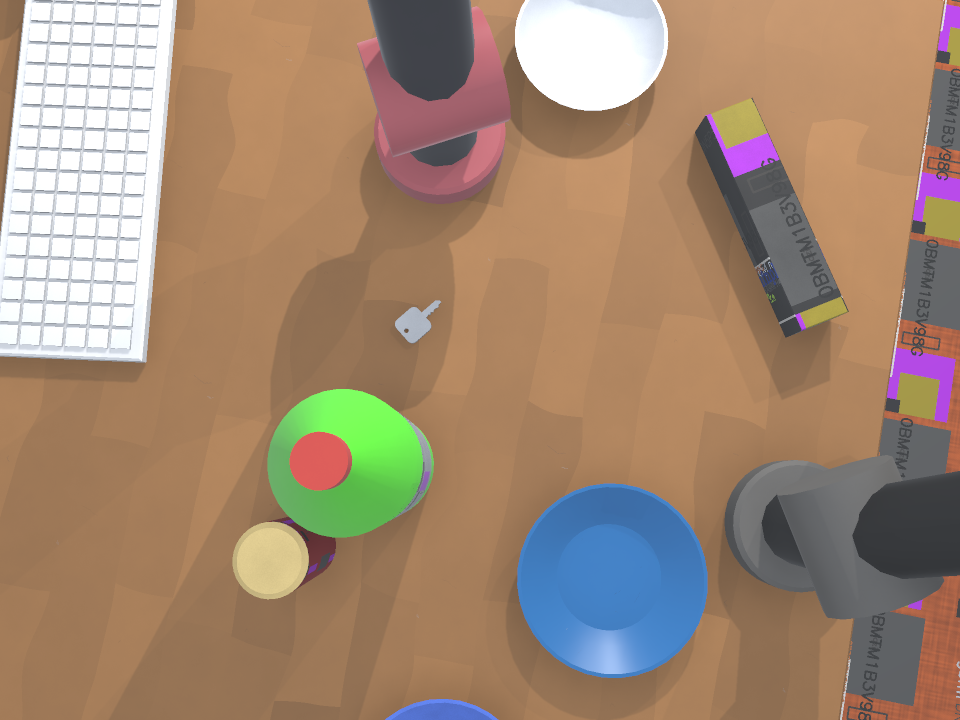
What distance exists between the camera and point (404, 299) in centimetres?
80.4

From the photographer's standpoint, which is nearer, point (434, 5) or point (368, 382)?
point (434, 5)

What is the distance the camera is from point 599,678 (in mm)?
767

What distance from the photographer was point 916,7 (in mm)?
836

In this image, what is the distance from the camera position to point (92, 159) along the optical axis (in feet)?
2.63

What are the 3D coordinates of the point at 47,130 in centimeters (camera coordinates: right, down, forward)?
(-37.2, -19.7, 80.4)

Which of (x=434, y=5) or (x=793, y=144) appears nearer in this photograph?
(x=434, y=5)

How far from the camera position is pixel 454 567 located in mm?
777

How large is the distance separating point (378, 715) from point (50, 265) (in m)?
0.47

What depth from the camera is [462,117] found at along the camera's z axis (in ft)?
2.20

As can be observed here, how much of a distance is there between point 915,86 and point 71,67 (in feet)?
2.43

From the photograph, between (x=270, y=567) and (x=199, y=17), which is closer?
(x=270, y=567)

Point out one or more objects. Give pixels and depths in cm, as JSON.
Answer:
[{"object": "bottle", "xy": [347, 463], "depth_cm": 47.8}, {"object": "can", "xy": [280, 558], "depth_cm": 64.6}]

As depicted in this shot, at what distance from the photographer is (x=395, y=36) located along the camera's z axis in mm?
590

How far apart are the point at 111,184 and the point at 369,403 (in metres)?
0.39

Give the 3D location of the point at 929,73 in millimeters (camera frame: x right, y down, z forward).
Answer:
(398, -254, 829)

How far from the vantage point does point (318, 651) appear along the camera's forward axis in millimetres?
769

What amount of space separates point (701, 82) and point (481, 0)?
0.686ft
